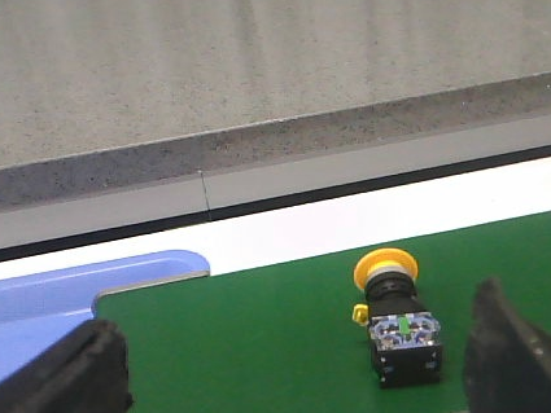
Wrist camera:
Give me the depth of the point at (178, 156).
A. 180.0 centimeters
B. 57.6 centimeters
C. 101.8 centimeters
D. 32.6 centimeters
B
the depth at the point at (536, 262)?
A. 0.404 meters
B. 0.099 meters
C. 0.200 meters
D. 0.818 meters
A
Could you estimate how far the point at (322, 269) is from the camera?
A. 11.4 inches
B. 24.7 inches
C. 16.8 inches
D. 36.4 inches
C
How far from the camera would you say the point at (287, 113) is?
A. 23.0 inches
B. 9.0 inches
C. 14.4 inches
A
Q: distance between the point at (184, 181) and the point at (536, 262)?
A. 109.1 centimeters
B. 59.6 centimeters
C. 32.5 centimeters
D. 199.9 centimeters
C
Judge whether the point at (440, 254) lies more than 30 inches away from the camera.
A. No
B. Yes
A
